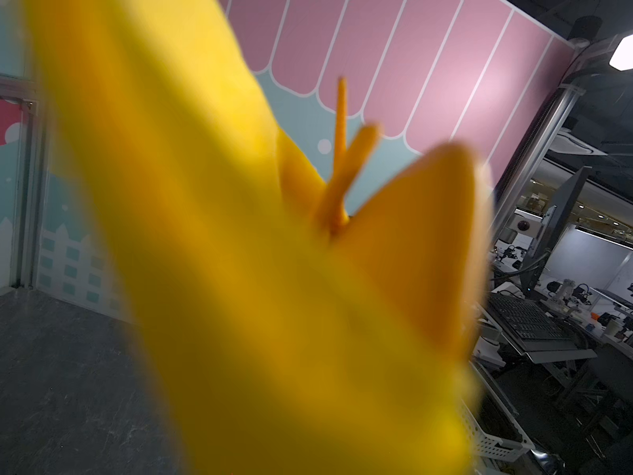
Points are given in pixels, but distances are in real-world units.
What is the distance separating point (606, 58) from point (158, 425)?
104.5 centimetres

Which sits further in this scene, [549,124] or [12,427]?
[549,124]

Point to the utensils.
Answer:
(339, 123)

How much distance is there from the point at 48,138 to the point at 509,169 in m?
1.035

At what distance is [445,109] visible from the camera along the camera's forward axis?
0.563 m

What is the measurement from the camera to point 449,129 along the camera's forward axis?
0.576 m

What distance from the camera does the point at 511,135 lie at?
1.899 ft

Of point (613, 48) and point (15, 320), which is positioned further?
point (15, 320)

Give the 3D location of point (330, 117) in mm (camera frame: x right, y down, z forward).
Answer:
(31, -245, 572)

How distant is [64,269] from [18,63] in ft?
1.411

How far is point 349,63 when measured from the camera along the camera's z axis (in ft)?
1.768

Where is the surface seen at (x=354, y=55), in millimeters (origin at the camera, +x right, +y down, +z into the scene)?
(79, -351, 535)

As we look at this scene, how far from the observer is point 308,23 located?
520 mm

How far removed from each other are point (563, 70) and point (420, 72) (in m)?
0.313

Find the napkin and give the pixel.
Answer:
[250, 308]

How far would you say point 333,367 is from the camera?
2.41 inches

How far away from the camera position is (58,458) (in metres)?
0.434

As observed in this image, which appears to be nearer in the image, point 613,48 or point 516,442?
point 613,48

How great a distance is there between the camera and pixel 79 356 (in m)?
0.574
